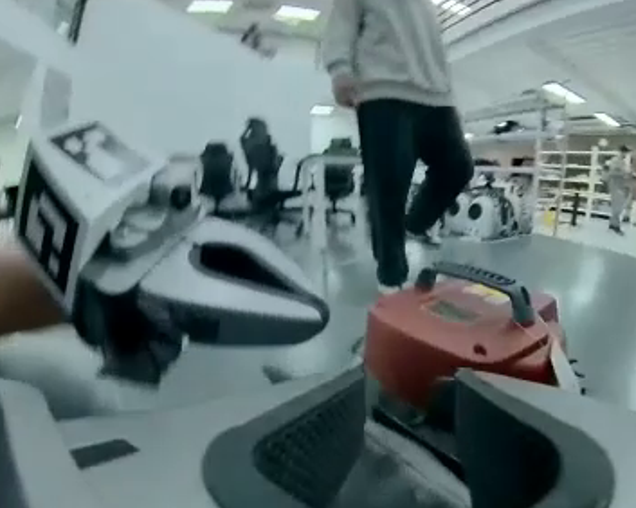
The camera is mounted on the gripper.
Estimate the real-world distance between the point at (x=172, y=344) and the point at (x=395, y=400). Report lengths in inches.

7 inches

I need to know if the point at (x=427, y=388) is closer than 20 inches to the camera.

yes

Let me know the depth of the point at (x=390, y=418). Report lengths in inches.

8 inches

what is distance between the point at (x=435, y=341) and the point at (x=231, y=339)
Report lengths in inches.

6 inches

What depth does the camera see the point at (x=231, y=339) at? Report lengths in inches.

6 inches

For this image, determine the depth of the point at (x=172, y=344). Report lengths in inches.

6 inches

